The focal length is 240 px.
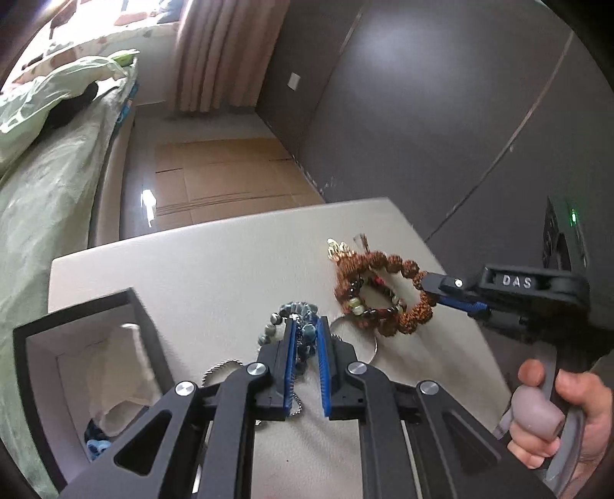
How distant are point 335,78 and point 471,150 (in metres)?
0.632

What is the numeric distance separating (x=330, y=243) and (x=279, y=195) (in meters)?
0.765

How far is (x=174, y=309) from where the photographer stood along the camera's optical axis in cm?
15.6

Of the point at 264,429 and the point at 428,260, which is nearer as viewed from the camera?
the point at 264,429

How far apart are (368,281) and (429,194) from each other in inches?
20.71

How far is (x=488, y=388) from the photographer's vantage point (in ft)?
0.658

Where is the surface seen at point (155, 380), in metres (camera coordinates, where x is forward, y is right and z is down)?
(0.082, -0.070, 0.054)

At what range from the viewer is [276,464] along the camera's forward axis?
4.57 inches

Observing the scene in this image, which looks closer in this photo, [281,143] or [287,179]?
[287,179]

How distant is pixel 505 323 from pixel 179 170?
3.648ft

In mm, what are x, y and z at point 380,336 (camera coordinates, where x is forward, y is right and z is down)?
(205, 68, 68)

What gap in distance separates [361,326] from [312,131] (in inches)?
39.96

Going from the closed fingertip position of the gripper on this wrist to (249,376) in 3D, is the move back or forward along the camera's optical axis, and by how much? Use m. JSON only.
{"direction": "back", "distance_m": 0.057}

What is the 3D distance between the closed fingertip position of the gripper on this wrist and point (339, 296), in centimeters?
8.0

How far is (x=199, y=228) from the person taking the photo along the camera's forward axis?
204 mm

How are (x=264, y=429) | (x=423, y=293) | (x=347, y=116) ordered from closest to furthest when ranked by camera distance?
(x=264, y=429) < (x=423, y=293) < (x=347, y=116)

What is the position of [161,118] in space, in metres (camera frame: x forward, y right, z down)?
(1.050, -0.900, -0.894)

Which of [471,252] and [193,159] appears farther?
[193,159]

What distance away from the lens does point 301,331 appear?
0.128 metres

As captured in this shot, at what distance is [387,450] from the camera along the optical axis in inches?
1.65

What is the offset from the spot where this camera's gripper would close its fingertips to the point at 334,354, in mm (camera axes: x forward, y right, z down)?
(-40, 11, 2)

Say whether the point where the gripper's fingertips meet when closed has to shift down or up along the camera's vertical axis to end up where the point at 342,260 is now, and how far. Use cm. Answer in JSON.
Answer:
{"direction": "up", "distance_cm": 3.8}

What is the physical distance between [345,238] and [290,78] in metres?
1.199

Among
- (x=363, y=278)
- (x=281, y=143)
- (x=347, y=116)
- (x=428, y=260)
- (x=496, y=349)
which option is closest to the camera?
(x=363, y=278)

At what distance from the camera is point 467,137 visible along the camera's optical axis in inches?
17.67

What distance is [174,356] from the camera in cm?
13.8

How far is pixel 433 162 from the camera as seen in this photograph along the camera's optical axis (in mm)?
565
